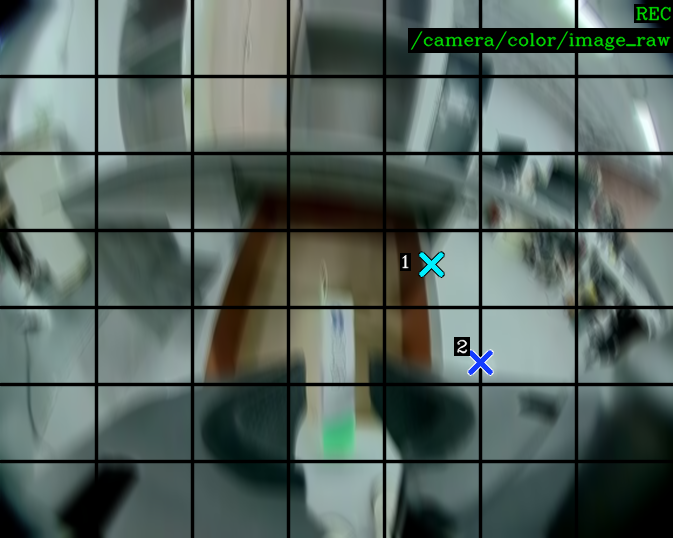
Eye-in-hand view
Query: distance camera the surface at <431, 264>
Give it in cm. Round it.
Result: about 16 cm
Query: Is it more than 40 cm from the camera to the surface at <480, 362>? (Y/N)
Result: Y
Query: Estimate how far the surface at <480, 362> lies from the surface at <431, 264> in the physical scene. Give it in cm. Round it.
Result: about 96 cm
